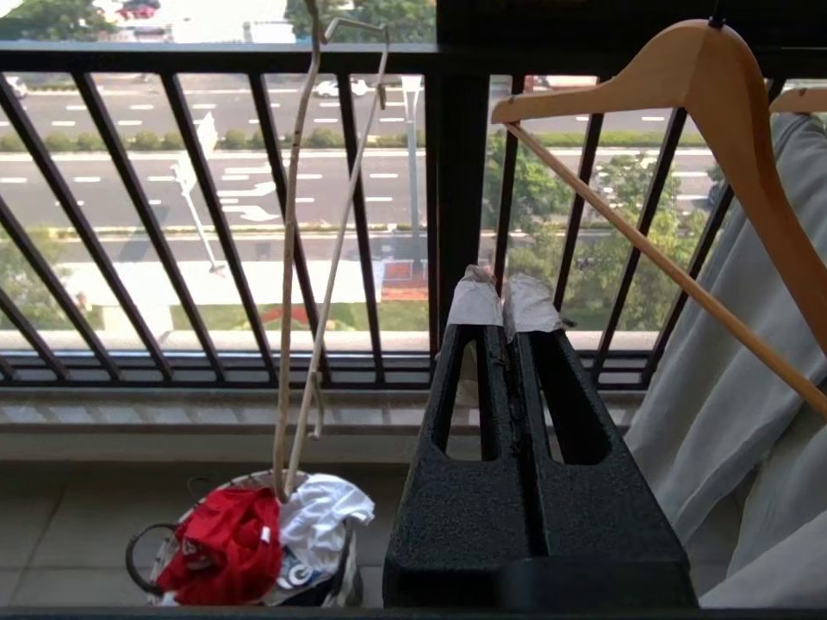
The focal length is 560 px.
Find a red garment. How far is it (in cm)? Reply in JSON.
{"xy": [222, 569], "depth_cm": 95.0}
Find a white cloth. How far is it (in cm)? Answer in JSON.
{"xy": [326, 502], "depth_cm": 108.6}
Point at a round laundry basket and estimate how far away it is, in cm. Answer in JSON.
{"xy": [337, 592], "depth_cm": 99.0}
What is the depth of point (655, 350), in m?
1.292
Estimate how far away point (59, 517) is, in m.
1.417
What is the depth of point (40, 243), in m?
1.036
